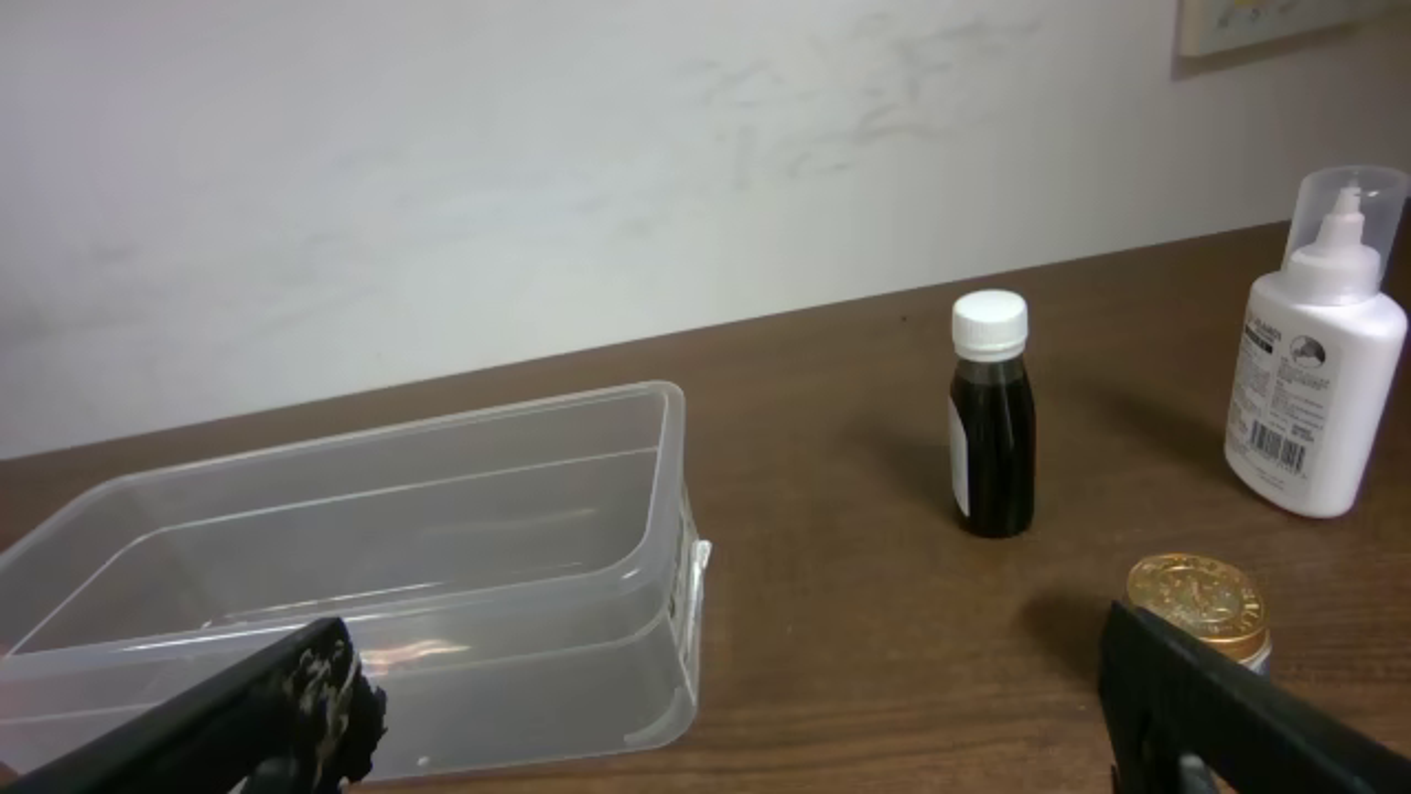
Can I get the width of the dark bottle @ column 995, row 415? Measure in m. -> ~0.036m.
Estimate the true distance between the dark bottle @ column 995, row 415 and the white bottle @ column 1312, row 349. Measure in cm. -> ~11.9cm.
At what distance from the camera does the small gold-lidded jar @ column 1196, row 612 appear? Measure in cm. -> ~22.4cm.
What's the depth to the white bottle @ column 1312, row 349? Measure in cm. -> ~27.6cm.
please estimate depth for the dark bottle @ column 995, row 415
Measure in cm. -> ~30.9cm.
